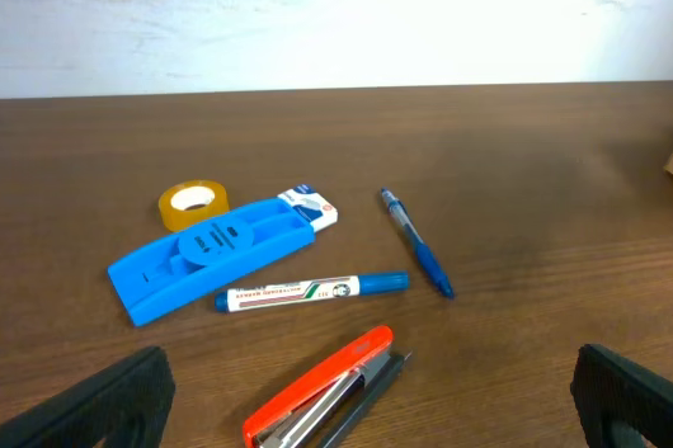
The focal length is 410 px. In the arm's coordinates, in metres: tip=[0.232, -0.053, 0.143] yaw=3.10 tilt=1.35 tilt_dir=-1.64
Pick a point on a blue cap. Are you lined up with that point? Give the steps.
Blue cap: pixel (386, 282)
Going straight down, the gripper lands: below the image
Offset right in the image: about 0.021 m
Offset up in the image: about 0.160 m
Image right, in the arm's axes = (cos(yaw), sin(yaw)) = (cos(3.10), sin(3.10)) = (-0.999, 0.042)
Image up, in the arm's axes = (-sin(yaw), cos(yaw)) = (-0.042, -0.999)
Move = offset right * image right + offset up * image up = 0.021 * (-0.999, 0.042) + 0.160 * (-0.042, -0.999) = (-0.028, -0.159) m
Goal = tip + move = (0.232, -0.053) + (-0.028, -0.159) = (0.204, -0.212) m
Length of the move = sqrt((-0.028)^2 + (-0.159)^2) = 0.161 m
Lined up (within 0.02 m)? 0.161 >= 0.02, so no
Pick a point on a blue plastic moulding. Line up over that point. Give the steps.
Blue plastic moulding: pixel (189, 263)
Going straight down, the gripper lands: below the image
Offset right in the image: about -0.120 m
Offset up in the image: about 0.154 m
Image right, in the arm's axes = (cos(yaw), sin(yaw)) = (cos(3.10), sin(3.10)) = (-0.999, 0.042)
Image up, in the arm's axes = (-sin(yaw), cos(yaw)) = (-0.042, -0.999)
Move = offset right * image right + offset up * image up = -0.120 * (-0.999, 0.042) + 0.154 * (-0.042, -0.999) = (0.113, -0.159) m
Goal = tip + move = (0.232, -0.053) + (0.113, -0.159) = (0.345, -0.212) m
Length of the move = sqrt(0.113^2 + (-0.159)^2) = 0.195 m
Lined up before moving (within 0.02 m)? 0.195 >= 0.02, so no
